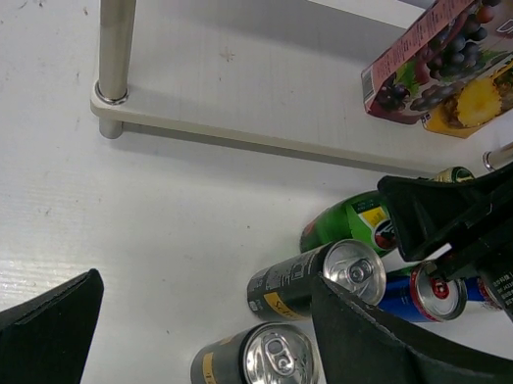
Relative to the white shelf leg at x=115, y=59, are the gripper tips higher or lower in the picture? In the picture, the gripper tips appear lower than the white shelf leg at x=115, y=59.
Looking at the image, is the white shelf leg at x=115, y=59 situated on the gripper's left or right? From what I can see, left.
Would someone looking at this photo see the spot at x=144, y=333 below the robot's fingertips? Yes.
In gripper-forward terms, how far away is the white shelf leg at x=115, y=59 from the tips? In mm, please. 217 mm from the fingertips.
